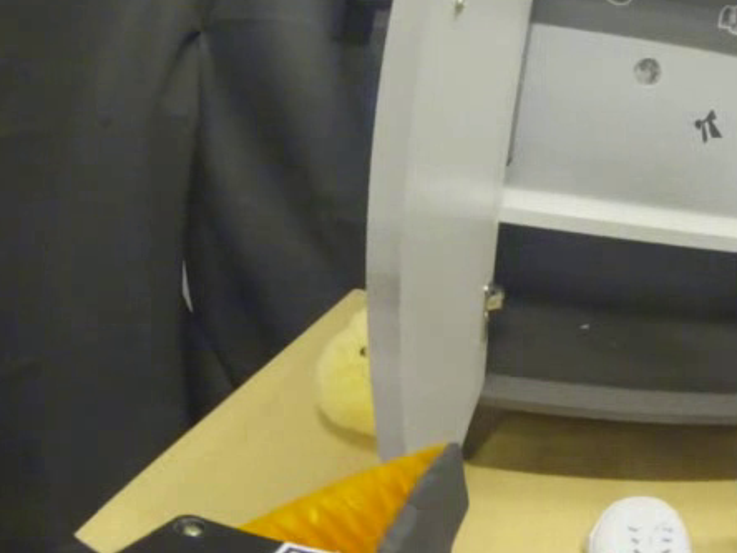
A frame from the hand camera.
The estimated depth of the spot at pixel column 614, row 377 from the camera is 48.6 centimeters.
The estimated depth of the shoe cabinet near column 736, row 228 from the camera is 38.9 centimeters.
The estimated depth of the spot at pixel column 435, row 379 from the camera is 28.6 centimeters.
